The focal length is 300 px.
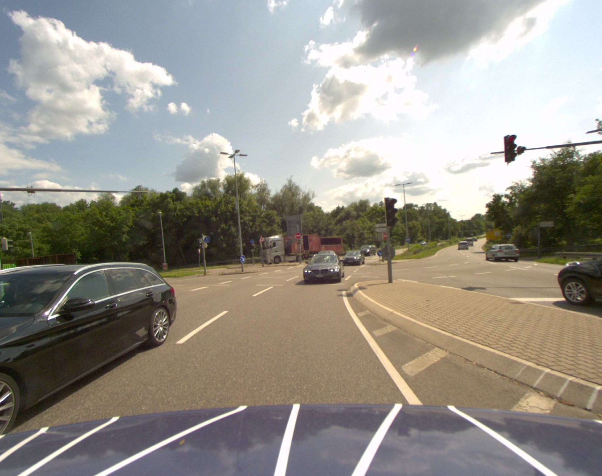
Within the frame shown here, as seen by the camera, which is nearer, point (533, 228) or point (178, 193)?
point (533, 228)

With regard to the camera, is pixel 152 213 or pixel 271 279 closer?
pixel 271 279

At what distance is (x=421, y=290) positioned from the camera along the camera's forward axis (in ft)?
36.0

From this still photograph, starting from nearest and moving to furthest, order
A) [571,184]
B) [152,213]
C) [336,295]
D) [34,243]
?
1. [336,295]
2. [571,184]
3. [152,213]
4. [34,243]

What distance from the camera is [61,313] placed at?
12.9ft

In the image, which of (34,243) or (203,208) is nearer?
(203,208)

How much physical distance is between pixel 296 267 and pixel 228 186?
46.0 metres

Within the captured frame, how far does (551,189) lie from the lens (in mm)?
30094

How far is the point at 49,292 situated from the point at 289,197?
65.9m

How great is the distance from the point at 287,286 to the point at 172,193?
42228 millimetres

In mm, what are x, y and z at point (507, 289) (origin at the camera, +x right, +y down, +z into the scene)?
(7679, 1916, 11261)

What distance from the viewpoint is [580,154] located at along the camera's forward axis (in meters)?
30.0

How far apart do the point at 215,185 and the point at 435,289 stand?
60046 millimetres

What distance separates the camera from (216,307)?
937 centimetres

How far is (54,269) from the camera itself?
4065cm

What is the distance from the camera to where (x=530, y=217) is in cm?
3345

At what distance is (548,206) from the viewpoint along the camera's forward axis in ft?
101

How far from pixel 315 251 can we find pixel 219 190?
29.4m

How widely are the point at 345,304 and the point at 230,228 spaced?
41962 mm

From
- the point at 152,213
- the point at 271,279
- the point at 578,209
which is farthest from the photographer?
the point at 152,213

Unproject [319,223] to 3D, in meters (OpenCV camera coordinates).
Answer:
(4.11, -3.10, 67.90)

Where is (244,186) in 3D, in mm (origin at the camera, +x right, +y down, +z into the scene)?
(-12723, -11504, 68221)

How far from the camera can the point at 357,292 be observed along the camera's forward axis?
10663 mm
